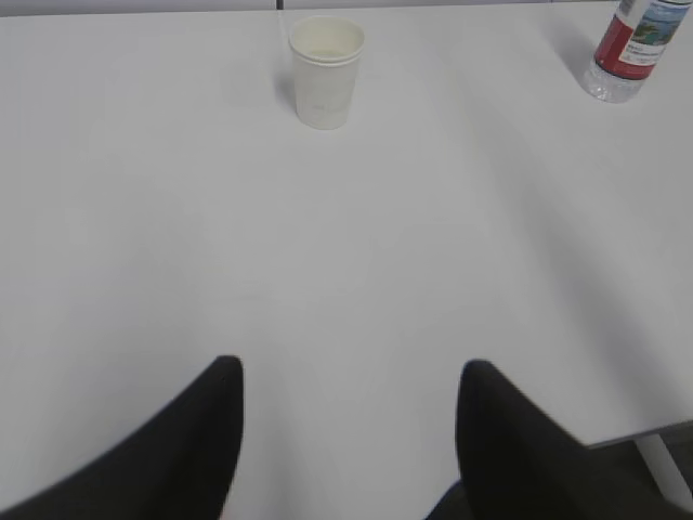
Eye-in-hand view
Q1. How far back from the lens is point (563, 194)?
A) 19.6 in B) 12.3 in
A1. A

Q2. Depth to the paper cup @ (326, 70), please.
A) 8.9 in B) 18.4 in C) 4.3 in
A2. B

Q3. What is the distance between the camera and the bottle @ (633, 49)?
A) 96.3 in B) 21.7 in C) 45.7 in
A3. B

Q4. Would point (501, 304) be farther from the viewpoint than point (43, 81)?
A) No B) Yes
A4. A

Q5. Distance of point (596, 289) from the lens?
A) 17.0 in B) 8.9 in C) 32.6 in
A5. A

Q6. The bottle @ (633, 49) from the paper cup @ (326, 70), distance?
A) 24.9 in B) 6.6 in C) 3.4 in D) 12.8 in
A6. D

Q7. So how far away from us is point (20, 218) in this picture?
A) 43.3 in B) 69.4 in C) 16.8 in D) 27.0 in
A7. C

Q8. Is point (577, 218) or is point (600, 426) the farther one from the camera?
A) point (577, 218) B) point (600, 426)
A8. A

